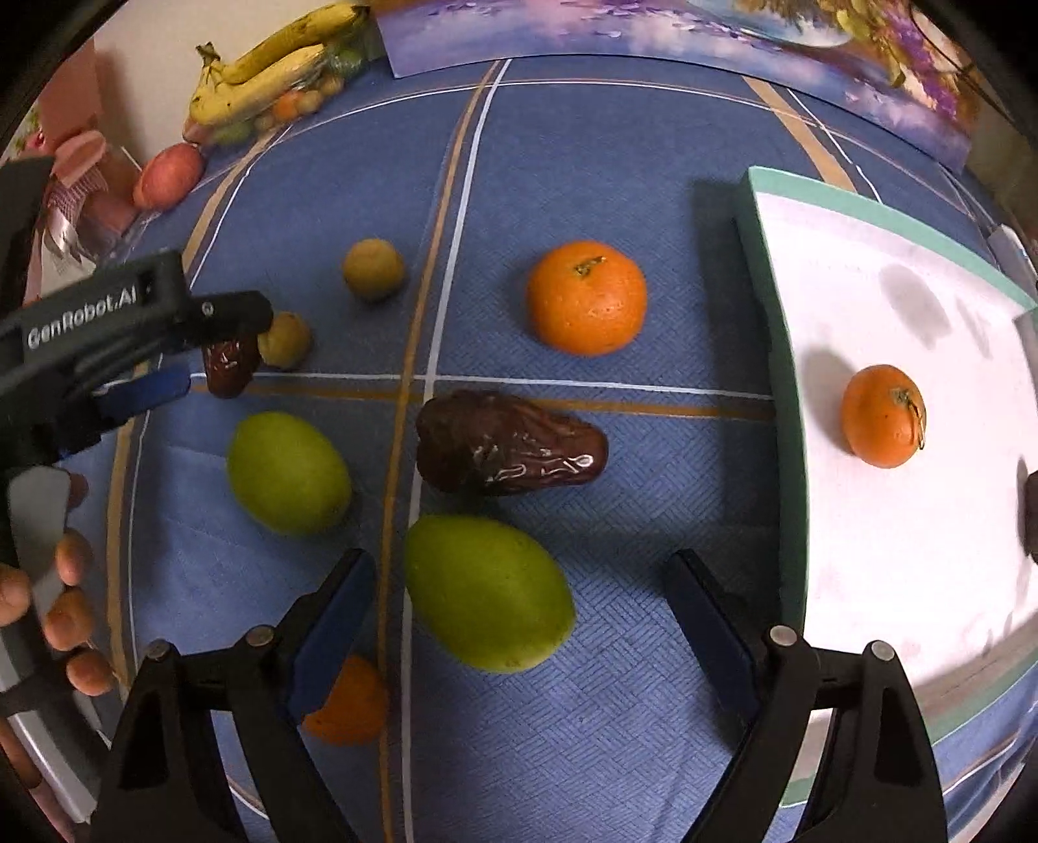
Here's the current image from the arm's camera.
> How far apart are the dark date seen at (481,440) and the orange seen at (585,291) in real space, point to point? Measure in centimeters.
About 5.2 centimeters.
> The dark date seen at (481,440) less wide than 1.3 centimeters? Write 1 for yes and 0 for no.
0
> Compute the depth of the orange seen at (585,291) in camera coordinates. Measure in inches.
About 4.3 inches.
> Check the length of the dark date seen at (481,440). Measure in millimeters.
About 53 millimeters.
